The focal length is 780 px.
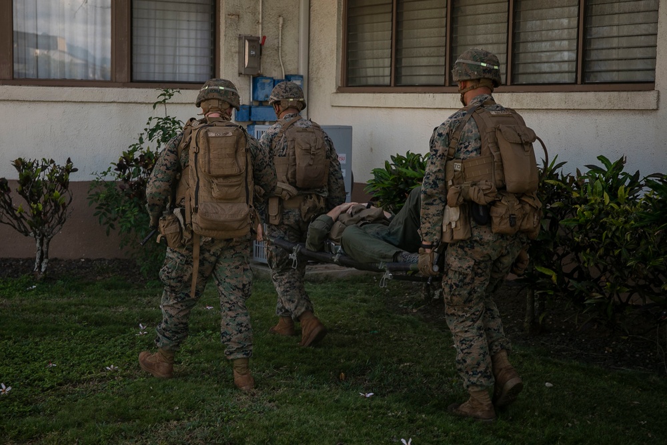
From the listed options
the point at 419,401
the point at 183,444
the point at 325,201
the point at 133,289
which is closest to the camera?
the point at 183,444

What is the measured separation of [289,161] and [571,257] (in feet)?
7.80

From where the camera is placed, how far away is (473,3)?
8.02 m

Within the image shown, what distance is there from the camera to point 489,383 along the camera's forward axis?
184 inches

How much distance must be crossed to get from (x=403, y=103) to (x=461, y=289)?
13.8 feet

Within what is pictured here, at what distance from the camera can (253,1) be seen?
9.11 meters

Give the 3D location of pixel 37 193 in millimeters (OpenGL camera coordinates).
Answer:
(-3026, 300, -7953)

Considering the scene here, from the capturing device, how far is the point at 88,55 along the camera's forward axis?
8.98 metres

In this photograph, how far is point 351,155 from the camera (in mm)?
8828

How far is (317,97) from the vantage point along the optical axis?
9.50 metres

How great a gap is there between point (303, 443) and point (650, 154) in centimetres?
396

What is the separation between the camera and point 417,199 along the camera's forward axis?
5.43 m

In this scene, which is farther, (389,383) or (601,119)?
(601,119)

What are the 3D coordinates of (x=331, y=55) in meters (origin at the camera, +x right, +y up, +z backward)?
(-0.03, 2.00, -9.30)

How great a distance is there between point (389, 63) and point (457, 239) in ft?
15.5

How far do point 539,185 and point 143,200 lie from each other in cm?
418

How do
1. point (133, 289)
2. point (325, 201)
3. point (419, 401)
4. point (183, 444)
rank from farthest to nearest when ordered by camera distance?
1. point (133, 289)
2. point (325, 201)
3. point (419, 401)
4. point (183, 444)

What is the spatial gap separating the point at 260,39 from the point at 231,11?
1.52ft

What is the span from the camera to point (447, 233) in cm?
462

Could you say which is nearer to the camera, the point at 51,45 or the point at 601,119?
the point at 601,119

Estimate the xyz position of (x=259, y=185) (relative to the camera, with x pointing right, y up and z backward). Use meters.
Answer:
(-0.51, 0.26, -5.37)

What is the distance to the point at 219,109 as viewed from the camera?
16.8ft
